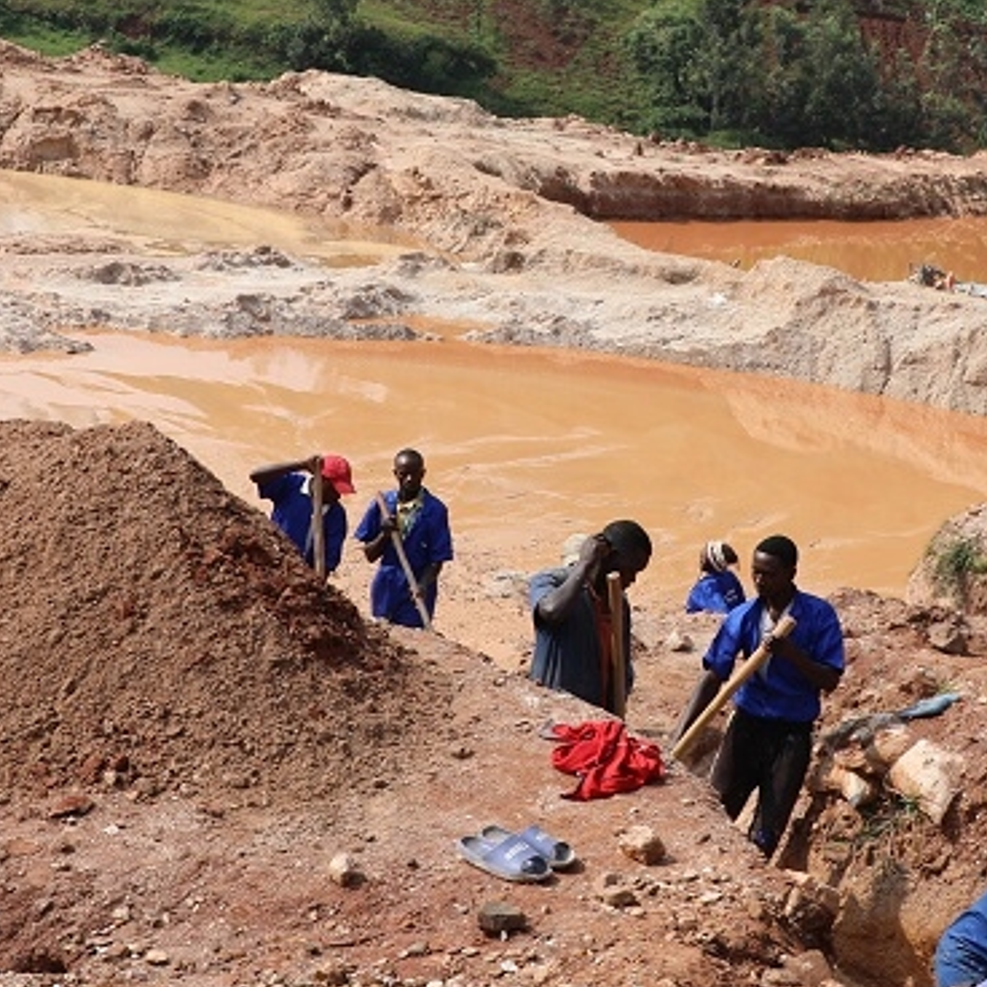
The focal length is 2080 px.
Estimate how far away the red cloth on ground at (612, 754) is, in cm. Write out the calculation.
Edge pixels: (550, 758), (663, 758)
Physical size ~ 33.6 cm
Size in the image = 663 - 550 = 113 px
Distance = focal length * physical size / size in the image = 2080 * 33.6 / 113 = 618.5 cm
